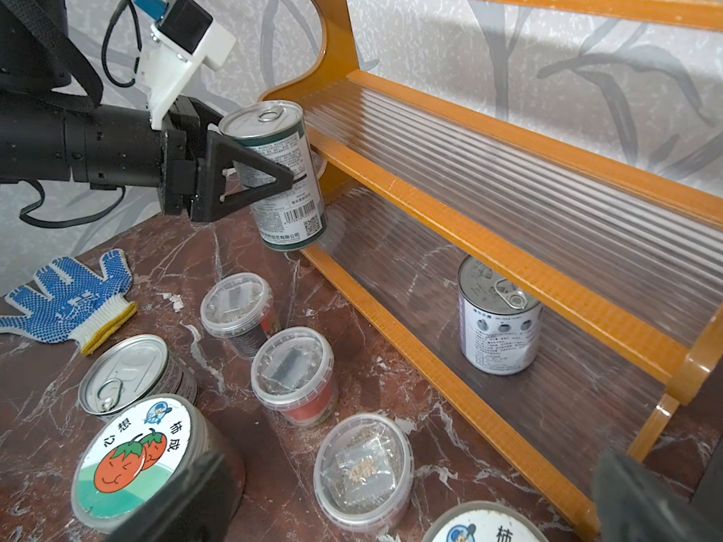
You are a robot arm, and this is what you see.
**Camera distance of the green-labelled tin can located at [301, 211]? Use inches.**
15.6

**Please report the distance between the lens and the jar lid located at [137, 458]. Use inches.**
11.8

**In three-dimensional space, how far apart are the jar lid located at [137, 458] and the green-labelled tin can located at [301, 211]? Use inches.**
8.8

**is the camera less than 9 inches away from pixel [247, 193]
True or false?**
False.

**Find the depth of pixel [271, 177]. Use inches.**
14.2

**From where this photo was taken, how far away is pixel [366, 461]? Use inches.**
11.1

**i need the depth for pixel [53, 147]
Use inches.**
11.4

